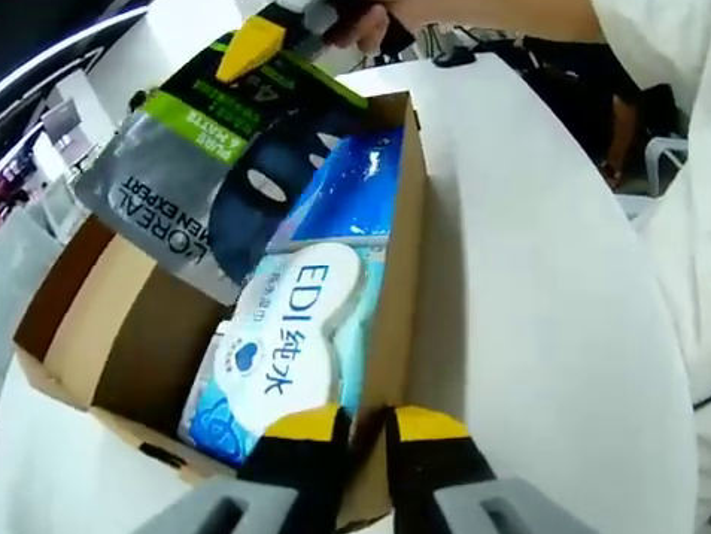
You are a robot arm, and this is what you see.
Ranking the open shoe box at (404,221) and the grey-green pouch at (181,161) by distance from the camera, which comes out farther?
the open shoe box
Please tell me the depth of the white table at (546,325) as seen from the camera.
about 17.2 cm
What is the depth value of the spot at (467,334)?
about 18.8 cm
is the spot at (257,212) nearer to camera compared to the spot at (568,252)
yep
